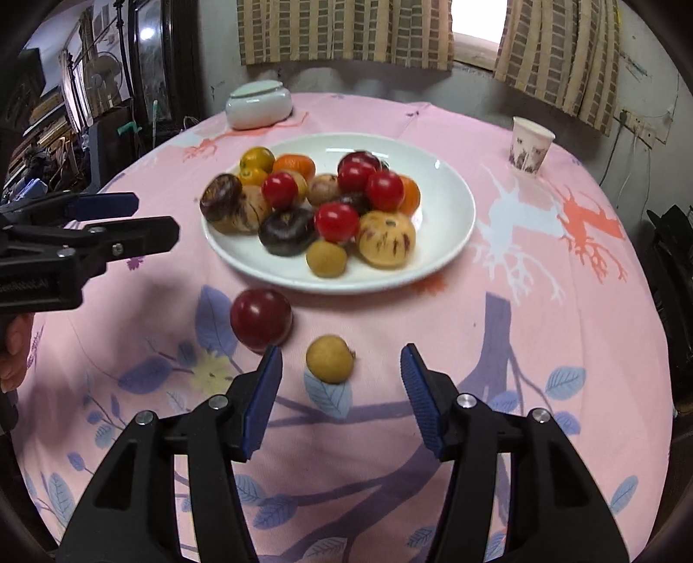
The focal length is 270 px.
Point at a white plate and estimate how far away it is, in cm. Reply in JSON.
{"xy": [444, 219], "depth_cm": 22.9}
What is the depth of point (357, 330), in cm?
17.6
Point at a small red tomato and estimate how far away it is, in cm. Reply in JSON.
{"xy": [335, 219], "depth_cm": 17.3}
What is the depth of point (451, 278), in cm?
20.2
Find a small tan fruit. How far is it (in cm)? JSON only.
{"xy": [328, 356], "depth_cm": 14.3}
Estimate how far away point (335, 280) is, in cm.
19.3
